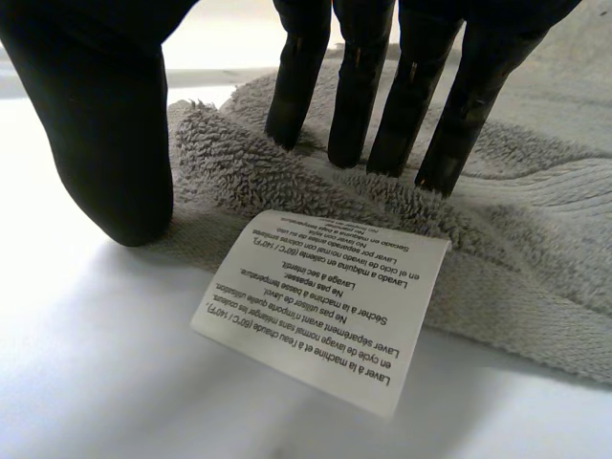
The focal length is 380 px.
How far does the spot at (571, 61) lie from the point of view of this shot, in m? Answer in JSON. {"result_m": 0.611}
